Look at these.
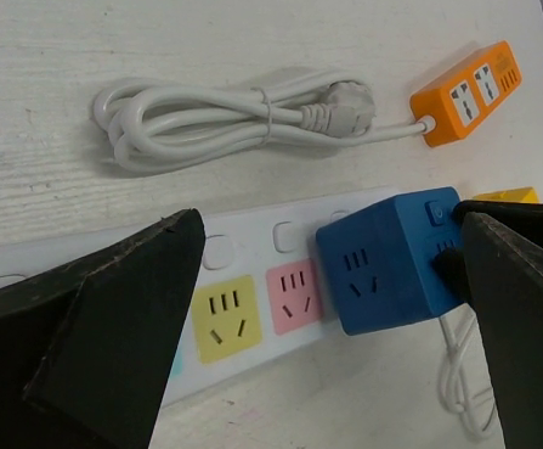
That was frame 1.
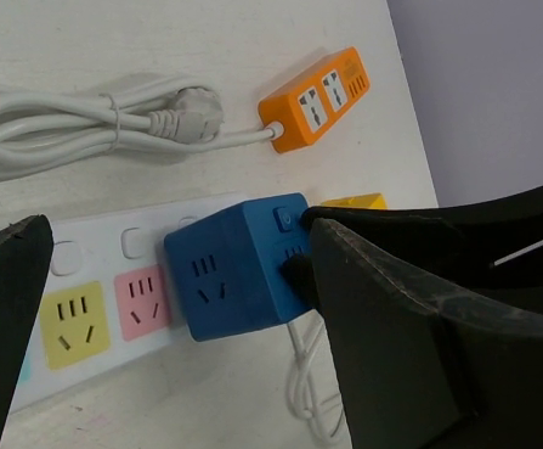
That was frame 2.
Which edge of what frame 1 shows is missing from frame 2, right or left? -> Left
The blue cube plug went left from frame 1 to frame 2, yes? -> Yes
